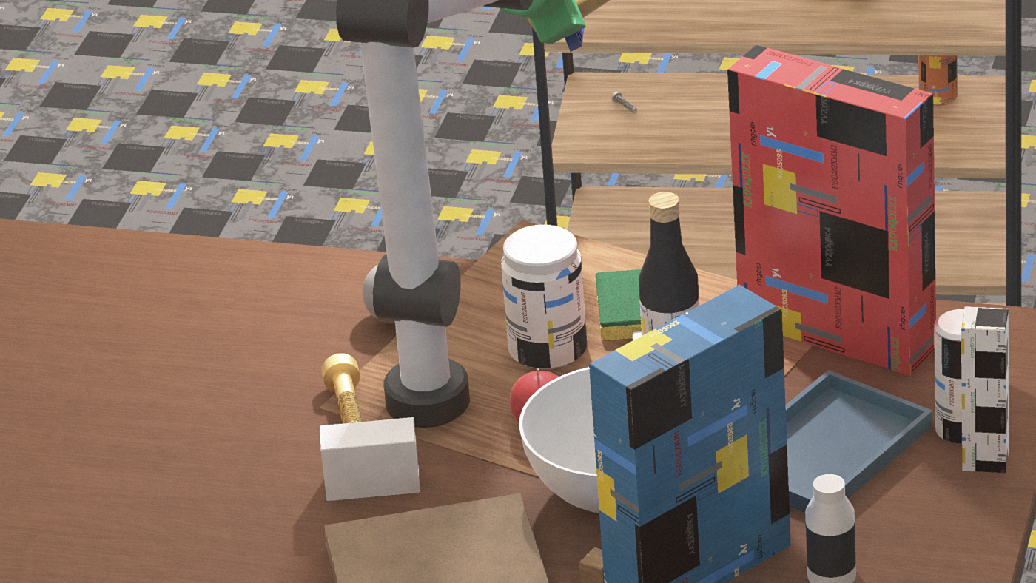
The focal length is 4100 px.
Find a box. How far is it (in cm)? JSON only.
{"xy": [369, 459], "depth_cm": 406.3}
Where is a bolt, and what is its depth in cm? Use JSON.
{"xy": [343, 385], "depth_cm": 420.3}
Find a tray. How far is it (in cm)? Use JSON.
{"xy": [846, 433], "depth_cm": 411.9}
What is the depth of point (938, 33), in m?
5.426
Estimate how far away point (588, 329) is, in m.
4.307
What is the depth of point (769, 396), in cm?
386.3
